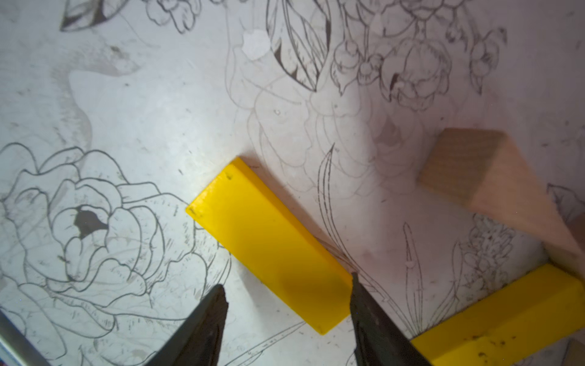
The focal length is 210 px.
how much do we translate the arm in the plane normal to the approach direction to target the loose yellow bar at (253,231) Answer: Left 1.6 centimetres, then up 2.8 centimetres.
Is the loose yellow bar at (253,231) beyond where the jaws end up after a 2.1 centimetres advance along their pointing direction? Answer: No.
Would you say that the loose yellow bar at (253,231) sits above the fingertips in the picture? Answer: Yes.
